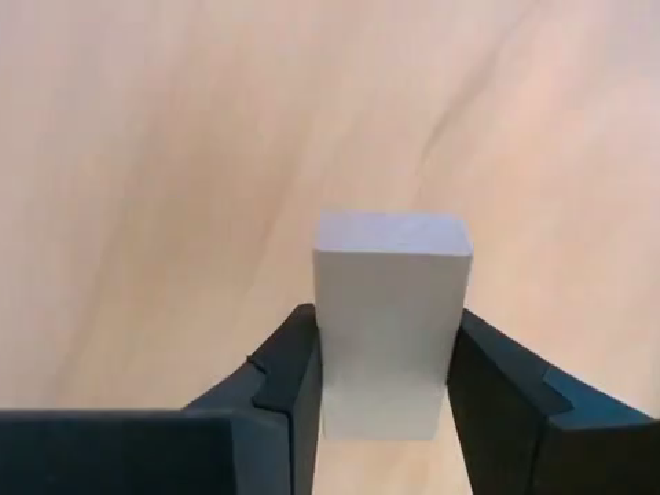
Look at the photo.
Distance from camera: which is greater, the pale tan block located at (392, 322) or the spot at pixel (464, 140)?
spot at pixel (464, 140)
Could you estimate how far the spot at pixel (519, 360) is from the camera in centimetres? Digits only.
7.5
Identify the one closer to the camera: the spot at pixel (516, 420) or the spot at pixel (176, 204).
spot at pixel (516, 420)
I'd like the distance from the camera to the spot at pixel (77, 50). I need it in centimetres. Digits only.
13.6
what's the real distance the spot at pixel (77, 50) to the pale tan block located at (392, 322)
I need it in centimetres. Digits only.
12.5
